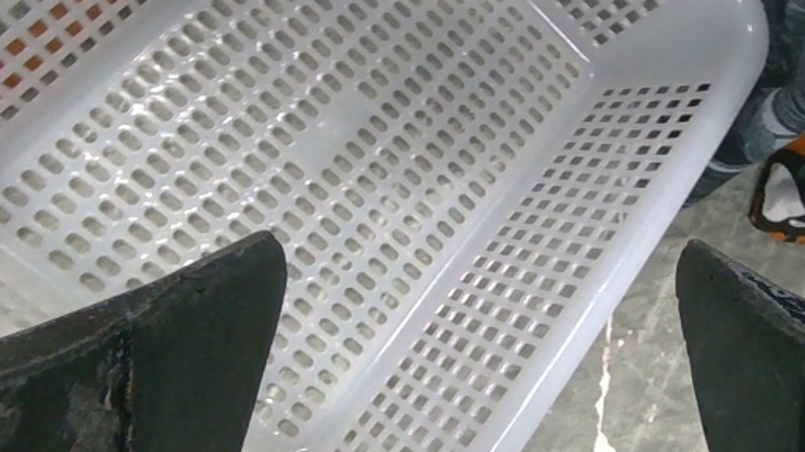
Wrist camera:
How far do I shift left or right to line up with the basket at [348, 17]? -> 3.1 inches left.
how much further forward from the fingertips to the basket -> 8.0 inches.
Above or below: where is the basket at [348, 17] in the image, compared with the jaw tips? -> Above.
